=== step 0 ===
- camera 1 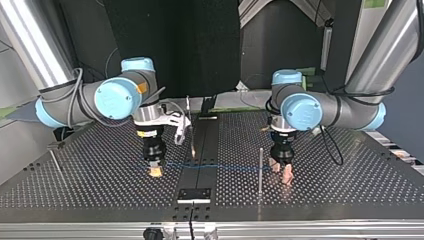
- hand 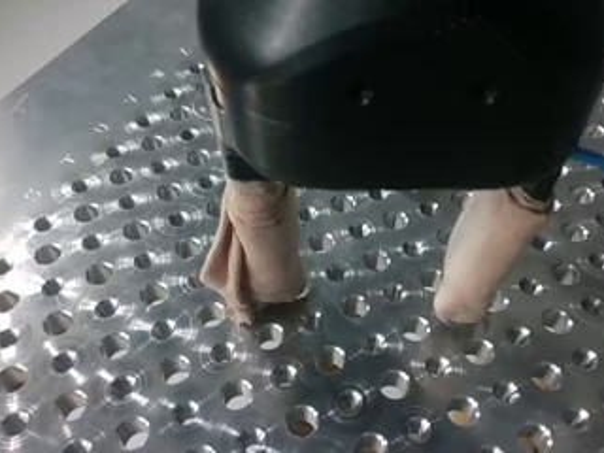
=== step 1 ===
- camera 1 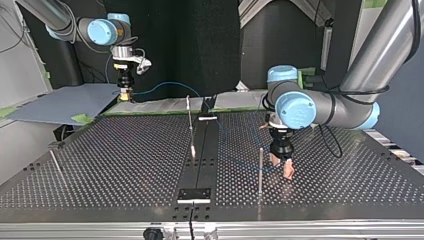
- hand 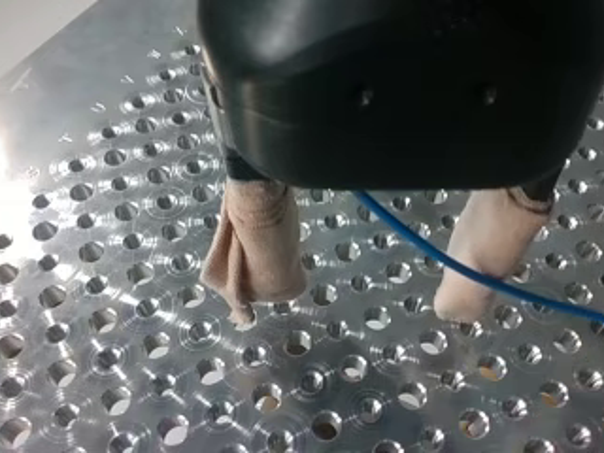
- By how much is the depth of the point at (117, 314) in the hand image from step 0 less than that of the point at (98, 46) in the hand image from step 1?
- 95mm.
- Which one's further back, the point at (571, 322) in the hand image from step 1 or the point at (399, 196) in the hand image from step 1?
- The point at (399, 196) in the hand image from step 1.
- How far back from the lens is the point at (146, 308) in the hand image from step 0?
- About 181mm.
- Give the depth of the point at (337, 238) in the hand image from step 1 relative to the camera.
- About 210mm.
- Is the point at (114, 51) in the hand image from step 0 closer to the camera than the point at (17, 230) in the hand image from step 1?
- Nope.
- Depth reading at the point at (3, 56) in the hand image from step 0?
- About 272mm.
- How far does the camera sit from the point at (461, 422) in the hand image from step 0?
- About 154mm.
